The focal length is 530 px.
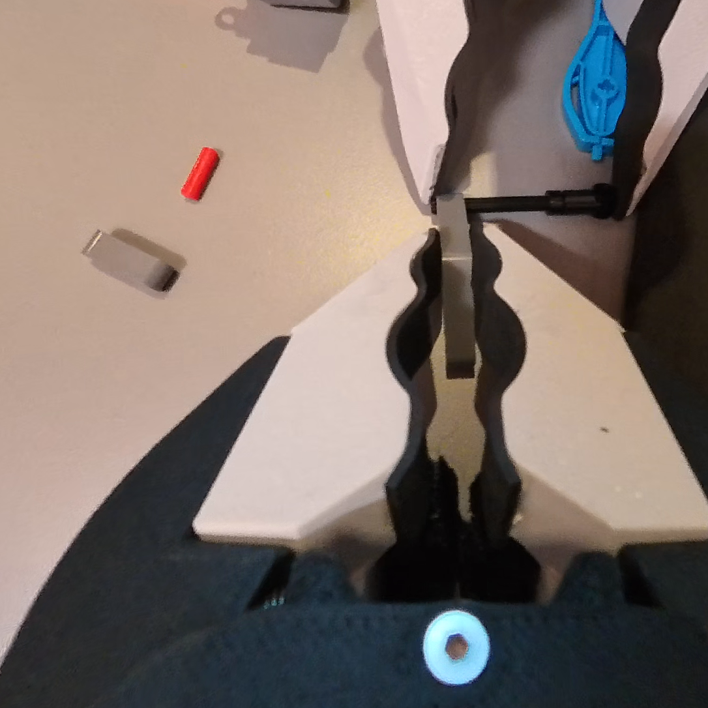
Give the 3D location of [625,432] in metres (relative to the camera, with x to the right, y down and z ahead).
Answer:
(0.039, 0.011, 0.071)

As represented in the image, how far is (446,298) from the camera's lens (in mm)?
131

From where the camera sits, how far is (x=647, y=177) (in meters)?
0.124

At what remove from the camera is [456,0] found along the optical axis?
10.2 centimetres

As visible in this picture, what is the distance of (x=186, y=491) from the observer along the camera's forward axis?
7.6cm

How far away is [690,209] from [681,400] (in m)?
0.080

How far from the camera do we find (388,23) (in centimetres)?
10.9

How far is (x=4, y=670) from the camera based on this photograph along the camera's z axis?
6.4 centimetres

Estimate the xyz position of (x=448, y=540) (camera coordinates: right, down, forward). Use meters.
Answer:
(0.026, 0.047, 0.141)

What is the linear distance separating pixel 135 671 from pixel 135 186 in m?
0.141

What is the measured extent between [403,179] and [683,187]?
0.081 metres

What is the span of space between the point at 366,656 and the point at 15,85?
0.193 m

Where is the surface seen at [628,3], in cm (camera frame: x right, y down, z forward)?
(7.9, -10.1, 12.7)

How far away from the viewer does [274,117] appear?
0.162m

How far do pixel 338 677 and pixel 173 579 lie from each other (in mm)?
24

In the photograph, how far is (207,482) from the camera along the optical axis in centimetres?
7.7

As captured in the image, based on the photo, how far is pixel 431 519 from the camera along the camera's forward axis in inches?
5.61
